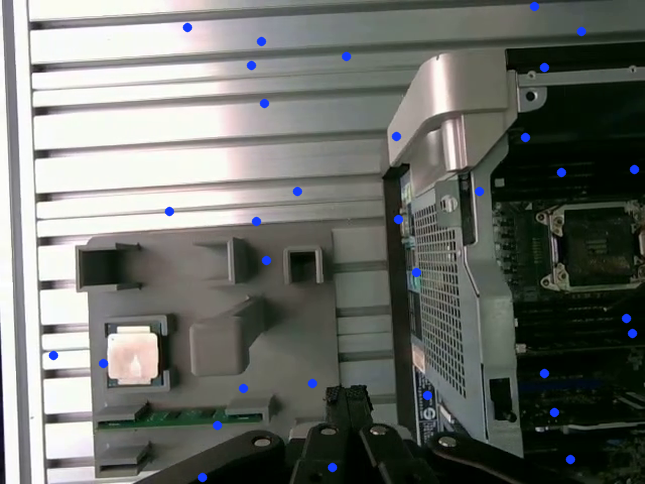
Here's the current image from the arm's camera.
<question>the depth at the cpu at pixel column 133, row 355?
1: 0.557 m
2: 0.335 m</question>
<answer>2</answer>
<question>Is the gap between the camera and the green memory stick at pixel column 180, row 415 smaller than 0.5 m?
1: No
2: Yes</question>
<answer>2</answer>
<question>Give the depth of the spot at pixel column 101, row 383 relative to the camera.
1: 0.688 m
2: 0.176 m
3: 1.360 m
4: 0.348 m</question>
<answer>4</answer>
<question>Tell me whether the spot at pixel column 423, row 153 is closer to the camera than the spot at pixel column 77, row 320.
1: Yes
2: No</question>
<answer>1</answer>
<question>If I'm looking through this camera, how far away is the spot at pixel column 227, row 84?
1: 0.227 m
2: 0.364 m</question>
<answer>2</answer>
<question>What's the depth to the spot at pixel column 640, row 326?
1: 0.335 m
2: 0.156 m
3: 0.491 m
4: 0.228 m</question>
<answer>1</answer>
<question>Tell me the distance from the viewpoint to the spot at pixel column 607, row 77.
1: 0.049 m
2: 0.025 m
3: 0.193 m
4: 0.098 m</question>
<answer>3</answer>
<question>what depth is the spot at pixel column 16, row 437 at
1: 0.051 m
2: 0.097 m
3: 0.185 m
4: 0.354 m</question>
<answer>4</answer>
